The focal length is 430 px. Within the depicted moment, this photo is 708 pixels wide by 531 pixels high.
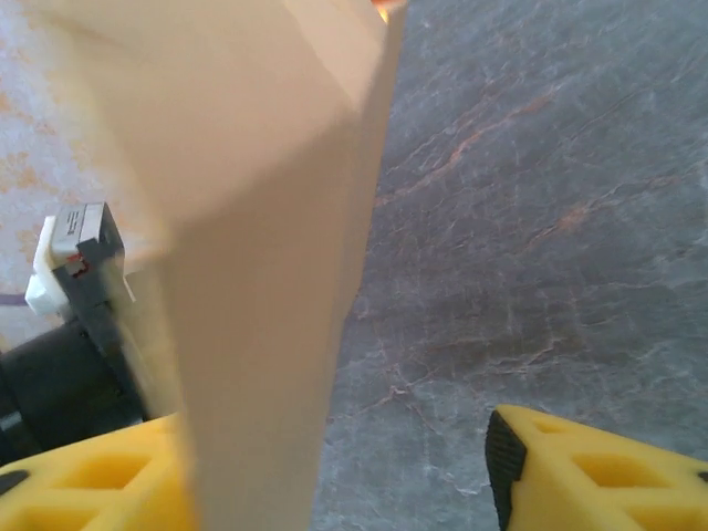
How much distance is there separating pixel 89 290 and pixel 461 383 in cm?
19.7

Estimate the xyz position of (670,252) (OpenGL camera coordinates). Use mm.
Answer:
(150, 4, -206)

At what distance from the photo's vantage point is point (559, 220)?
9.92 inches

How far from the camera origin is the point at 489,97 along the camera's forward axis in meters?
0.334

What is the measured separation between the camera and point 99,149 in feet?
2.028

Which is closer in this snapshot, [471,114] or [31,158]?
[471,114]

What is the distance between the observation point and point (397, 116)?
15.99 inches

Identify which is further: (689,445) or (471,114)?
(471,114)

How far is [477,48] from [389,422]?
311mm

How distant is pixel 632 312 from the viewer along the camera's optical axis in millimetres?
207

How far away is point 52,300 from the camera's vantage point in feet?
0.728

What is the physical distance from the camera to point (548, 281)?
0.792 feet

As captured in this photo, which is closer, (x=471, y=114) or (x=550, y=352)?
(x=550, y=352)

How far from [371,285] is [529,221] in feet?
0.417

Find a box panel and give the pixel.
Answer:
(253, 221)

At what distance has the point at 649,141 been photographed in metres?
0.235

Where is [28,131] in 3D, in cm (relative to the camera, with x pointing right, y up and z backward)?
(-43.3, 17.2, -56.2)

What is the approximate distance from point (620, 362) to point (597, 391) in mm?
17
